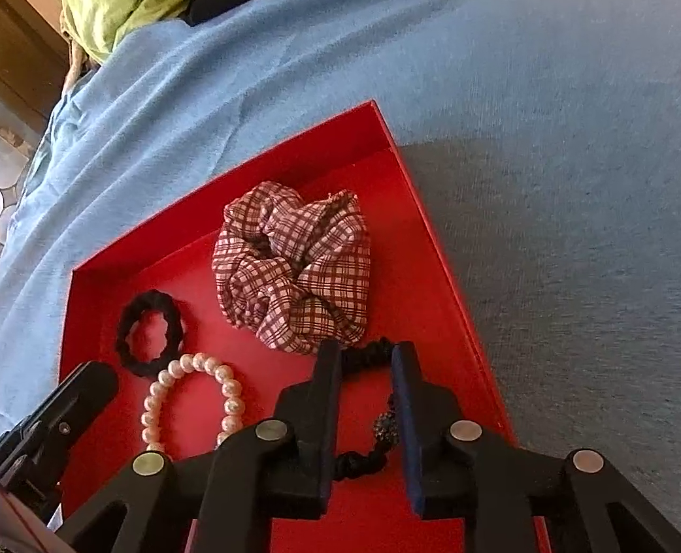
depth reading for pixel (476,277): 16 cm
pixel (469,149) distance from viewpoint: 19 cm
measured depth of pixel (80,146): 38 cm
depth reading for pixel (436,423): 9 cm
pixel (342,255) depth value: 17 cm
